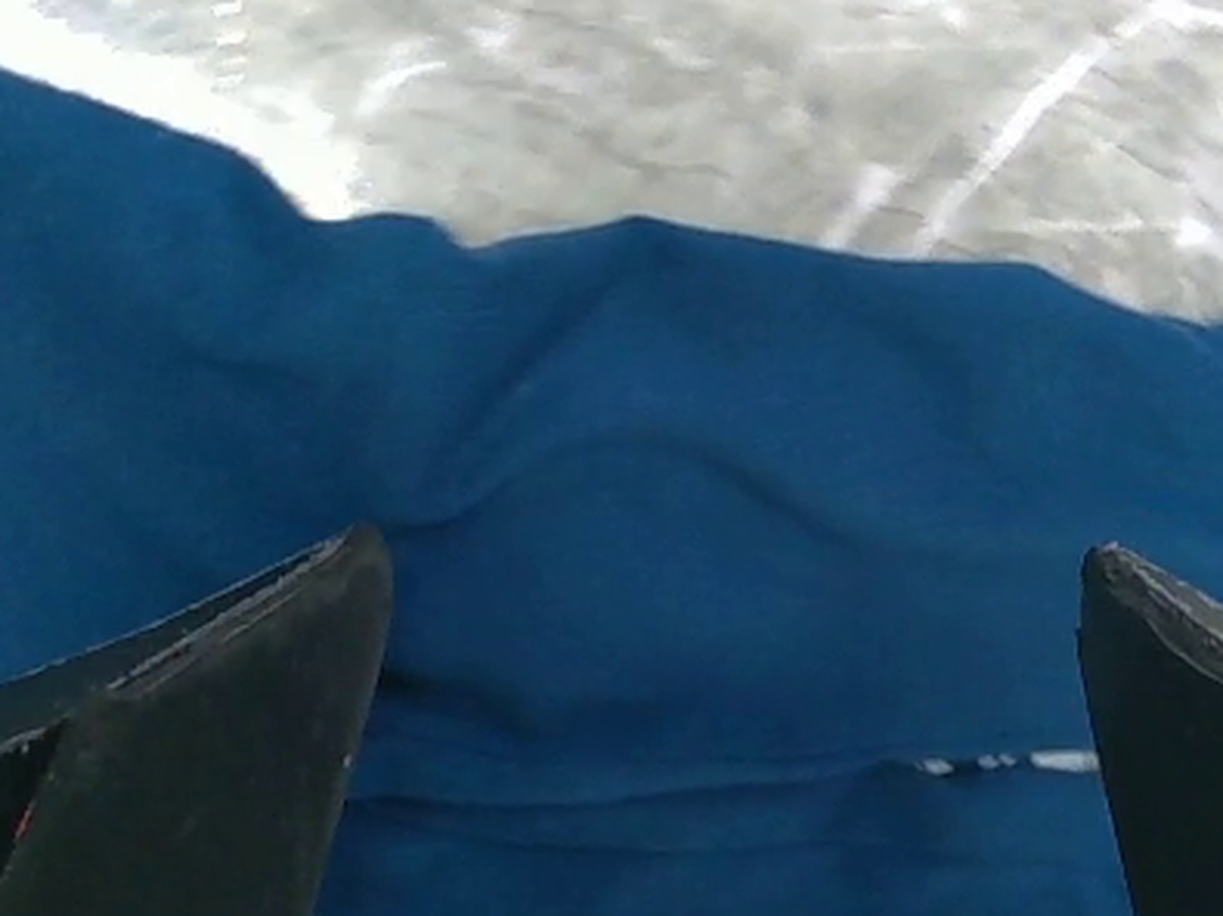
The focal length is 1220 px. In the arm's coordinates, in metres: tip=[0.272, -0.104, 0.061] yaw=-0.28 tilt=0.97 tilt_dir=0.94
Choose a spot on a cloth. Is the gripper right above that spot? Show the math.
Cloth: at (741, 512)
Going straight down, the gripper lands at: (623, 541)
Offset right in the picture ≈ 0.019 m
Offset up in the picture ≈ 0.004 m
Picture right, in the arm's axes = (cos(yaw), sin(yaw)) = (cos(-0.28), sin(-0.28)) = (0.961, -0.276)
Picture up, in the arm's axes = (-sin(yaw), cos(yaw)) = (0.276, 0.961)
Move = offset right × picture right + offset up × picture up = 0.019 × (0.961, -0.276) + 0.004 × (0.276, 0.961) = (0.019, -0.001) m
Goal = tip + move = (0.272, -0.104) + (0.019, -0.001) = (0.291, -0.105) m
Distance to move = √(0.019² + (-0.001)²) = 0.019 m
Lined up (within 0.02 m)? 0.019 < 0.02, so yes
